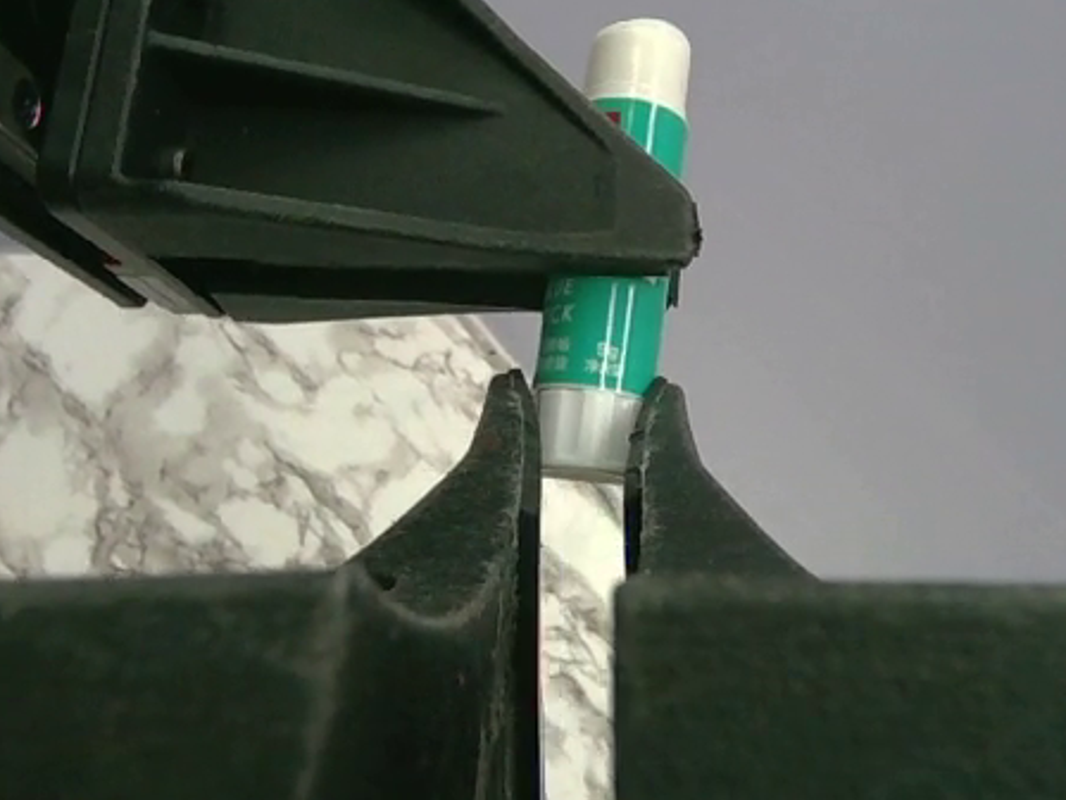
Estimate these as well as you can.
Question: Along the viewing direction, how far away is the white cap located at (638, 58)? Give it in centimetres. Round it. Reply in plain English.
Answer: Estimated at 15 cm.

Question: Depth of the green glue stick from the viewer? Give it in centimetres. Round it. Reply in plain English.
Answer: Somewhere near 14 cm.

